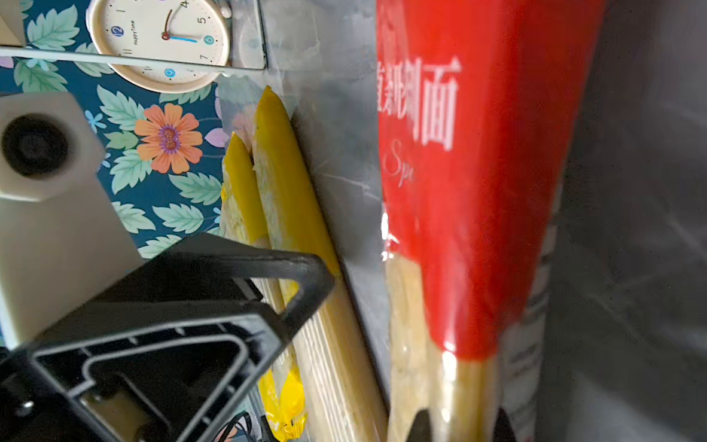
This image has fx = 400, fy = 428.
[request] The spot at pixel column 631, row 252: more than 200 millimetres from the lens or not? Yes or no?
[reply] No.
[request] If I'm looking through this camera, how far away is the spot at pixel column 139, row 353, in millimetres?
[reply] Depth: 170 millimetres.
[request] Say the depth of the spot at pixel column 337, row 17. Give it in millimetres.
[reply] That's 219 millimetres.
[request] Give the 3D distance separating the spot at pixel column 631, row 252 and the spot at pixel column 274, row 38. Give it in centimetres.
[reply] About 32.8 centimetres, straight-line.
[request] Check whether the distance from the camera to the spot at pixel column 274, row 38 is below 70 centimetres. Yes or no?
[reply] Yes.
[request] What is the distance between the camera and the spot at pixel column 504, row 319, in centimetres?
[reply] 7.2 centimetres.
